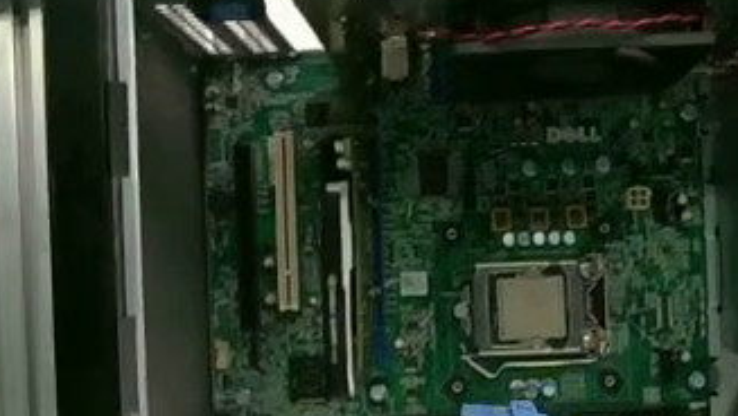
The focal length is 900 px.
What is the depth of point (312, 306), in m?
0.436
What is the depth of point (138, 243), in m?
0.287
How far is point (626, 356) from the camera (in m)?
0.440
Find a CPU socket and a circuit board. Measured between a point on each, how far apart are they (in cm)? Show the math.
CPU socket: at (536, 313), depth ≈ 43.4 cm
Circuit board: at (420, 254), depth ≈ 43.7 cm
Gap in the image plane ≈ 6.3 cm
Depth gap = 43.7 - 43.4 = 0.3 cm
Distance = √(gap in the image plane² + depth gap²) = √(6.3² + 0.3²) = 6.3 cm
